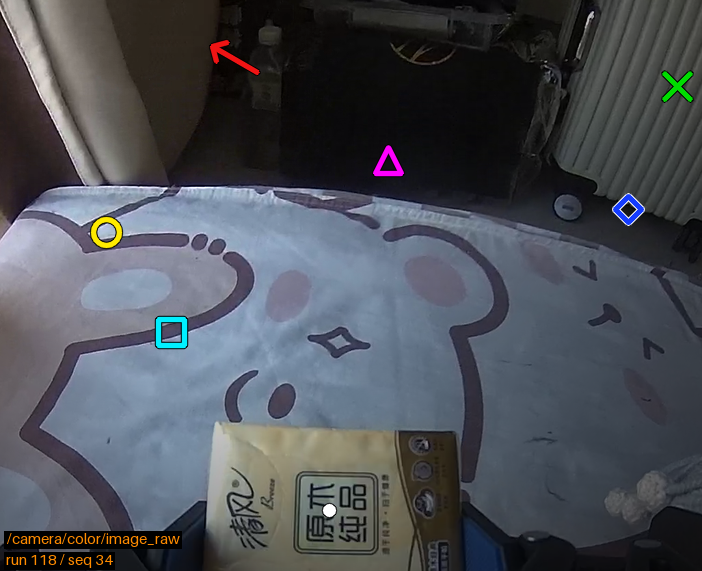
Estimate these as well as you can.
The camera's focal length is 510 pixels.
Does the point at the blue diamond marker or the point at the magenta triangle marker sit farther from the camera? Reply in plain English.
From the camera's viewpoint, the farther of the point at the blue diamond marker and the point at the magenta triangle marker is the point at the blue diamond marker.
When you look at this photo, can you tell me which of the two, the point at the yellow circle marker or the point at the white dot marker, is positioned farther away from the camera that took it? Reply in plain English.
Seen from the camera, of the point at the yellow circle marker and the point at the white dot marker the further one is the point at the yellow circle marker.
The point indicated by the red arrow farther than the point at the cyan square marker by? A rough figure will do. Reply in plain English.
The distance from the camera to the point indicated by the red arrow exceeds that to the point at the cyan square marker by 40 centimeters.
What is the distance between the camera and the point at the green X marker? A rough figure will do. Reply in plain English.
By my estimate, the point at the green X marker is 62 centimeters from the camera.
